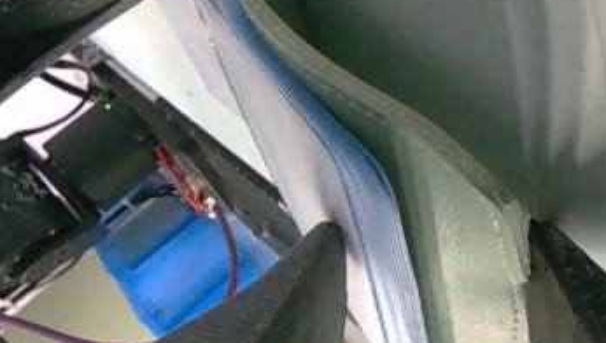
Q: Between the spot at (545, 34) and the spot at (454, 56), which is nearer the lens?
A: the spot at (545, 34)
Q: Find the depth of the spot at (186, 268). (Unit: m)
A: 0.825 metres
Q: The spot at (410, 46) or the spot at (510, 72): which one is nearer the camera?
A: the spot at (510, 72)
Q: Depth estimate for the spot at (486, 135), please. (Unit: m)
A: 0.133 metres
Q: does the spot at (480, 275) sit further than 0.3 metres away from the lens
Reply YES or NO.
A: NO
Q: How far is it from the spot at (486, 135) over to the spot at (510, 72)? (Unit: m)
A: 0.025 metres
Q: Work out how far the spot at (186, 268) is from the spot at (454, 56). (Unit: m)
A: 0.727 metres
